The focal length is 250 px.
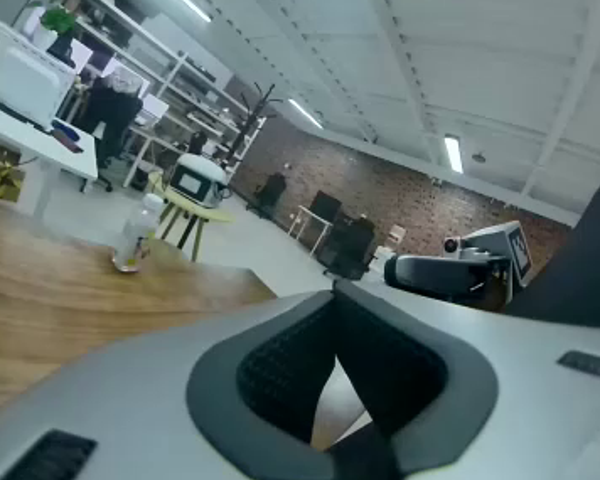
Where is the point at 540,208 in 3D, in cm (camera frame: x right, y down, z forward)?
(400.8, -26.9, 322.2)

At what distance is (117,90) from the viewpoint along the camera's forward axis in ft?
5.697

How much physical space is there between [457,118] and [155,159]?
4.417 metres

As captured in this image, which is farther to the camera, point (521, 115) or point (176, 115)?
point (176, 115)

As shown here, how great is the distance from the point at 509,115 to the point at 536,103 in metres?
0.416

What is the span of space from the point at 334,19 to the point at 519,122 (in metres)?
2.511

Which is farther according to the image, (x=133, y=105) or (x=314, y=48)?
(x=314, y=48)

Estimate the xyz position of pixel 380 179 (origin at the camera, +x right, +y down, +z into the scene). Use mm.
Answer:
(1586, -1161, 4770)

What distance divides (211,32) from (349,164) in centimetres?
378.1

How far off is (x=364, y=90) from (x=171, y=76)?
9.804 feet

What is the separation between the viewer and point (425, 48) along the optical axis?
1848 mm

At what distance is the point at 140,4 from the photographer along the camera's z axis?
282.2 cm

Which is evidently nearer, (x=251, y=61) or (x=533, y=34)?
(x=533, y=34)

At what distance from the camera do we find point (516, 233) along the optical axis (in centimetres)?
24.7

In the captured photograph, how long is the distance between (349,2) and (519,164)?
3311mm

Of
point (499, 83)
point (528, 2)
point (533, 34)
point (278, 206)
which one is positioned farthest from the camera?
point (278, 206)

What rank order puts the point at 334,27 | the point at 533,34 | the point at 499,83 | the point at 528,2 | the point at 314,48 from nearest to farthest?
the point at 528,2
the point at 533,34
the point at 499,83
the point at 334,27
the point at 314,48

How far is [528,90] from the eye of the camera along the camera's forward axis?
1557 mm

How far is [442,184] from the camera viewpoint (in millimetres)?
4174

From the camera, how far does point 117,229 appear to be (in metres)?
1.995

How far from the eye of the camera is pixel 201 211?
1.430m

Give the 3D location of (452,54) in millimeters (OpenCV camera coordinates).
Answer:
(1478, -1722, 1732)

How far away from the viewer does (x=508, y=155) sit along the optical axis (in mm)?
2847
